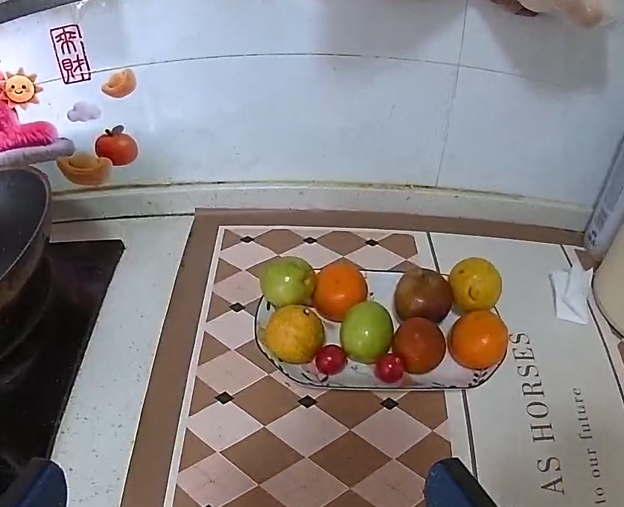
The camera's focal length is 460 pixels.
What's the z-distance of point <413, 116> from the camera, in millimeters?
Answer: 566 millimeters
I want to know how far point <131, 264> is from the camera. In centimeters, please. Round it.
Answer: 57 centimeters
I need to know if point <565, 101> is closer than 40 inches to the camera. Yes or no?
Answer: yes
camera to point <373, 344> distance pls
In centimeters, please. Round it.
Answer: 43 centimeters
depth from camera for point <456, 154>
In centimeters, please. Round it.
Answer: 60 centimeters
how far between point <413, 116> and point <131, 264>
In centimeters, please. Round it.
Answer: 42 centimeters
